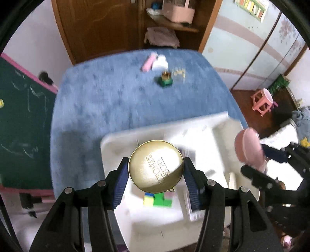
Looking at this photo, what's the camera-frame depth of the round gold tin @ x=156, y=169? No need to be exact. approximately 99 mm
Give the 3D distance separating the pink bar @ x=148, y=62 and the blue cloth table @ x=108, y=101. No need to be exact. approximately 193 mm
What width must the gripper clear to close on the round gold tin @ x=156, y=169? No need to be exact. approximately 48 mm
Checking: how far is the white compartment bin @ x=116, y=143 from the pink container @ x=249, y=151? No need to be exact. approximately 220 mm
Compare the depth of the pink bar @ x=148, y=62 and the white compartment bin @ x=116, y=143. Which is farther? the pink bar
